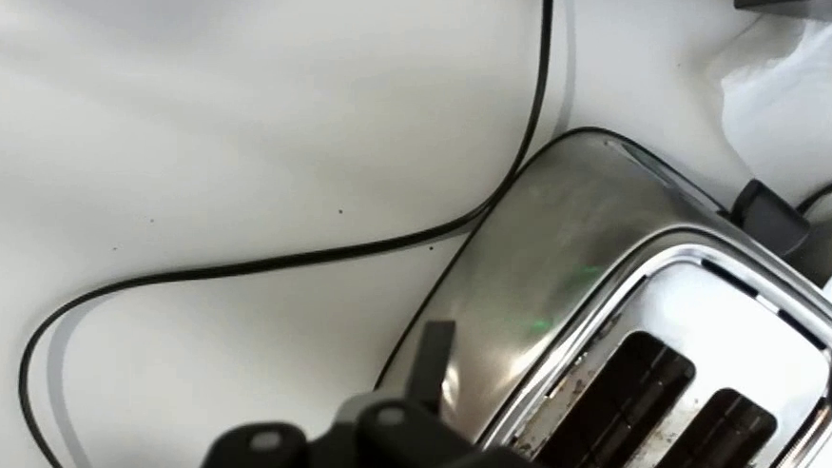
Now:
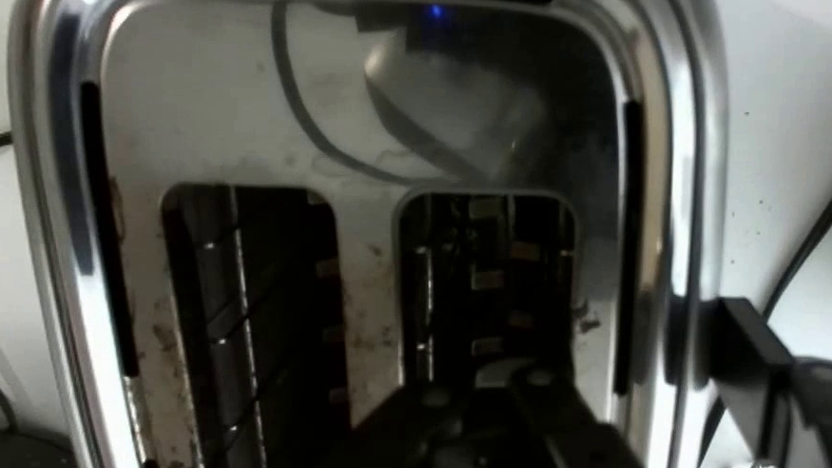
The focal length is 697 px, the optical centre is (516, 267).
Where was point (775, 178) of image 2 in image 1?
hidden
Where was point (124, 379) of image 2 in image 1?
hidden
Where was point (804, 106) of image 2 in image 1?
hidden
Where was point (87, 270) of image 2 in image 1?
hidden
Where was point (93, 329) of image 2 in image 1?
hidden
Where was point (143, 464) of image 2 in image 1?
out of view
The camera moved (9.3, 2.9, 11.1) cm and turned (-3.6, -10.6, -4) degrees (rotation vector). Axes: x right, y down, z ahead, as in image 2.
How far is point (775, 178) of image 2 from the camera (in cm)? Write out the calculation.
In image 1: hidden, so can't triangulate
Depth ≈ 33.8 cm
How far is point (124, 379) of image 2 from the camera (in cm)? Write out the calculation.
In image 1: hidden, so can't triangulate
Depth ≈ 15.0 cm
